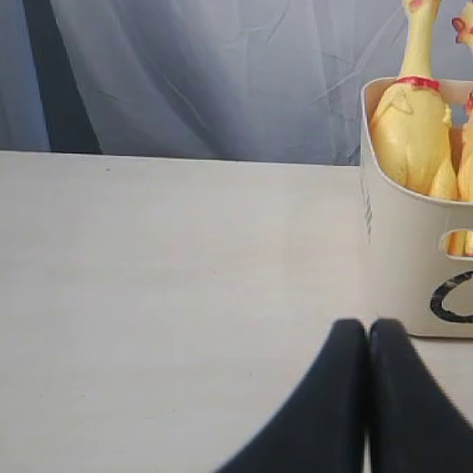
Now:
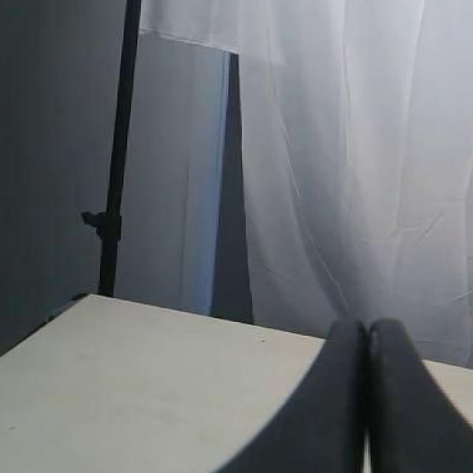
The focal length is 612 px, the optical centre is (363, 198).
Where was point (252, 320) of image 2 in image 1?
[100, 150]
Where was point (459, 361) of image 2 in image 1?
[327, 161]
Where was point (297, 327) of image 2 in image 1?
[153, 153]
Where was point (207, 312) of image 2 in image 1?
[46, 148]
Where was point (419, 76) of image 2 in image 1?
out of view
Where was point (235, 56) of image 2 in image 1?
out of view
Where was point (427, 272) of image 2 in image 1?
[282, 75]
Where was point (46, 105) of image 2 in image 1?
out of view
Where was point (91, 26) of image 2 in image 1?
out of view
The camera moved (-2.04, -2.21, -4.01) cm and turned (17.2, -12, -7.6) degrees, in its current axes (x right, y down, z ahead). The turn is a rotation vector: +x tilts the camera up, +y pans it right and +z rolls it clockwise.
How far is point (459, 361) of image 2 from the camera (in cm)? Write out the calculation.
Match in image 1: (327, 161)
Lens distortion: small
Corrected for the turn = (327, 161) rotated by (-17.2, 12, 7.6) degrees = (450, 353)
Shift in x = 450 - 459 = -9 px, too small to triangulate
Depth by eye: about 94.1 cm
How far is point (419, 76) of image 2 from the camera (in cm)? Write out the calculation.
Match in image 1: out of view, so can't triangulate
Depth by eye: about 84.3 cm
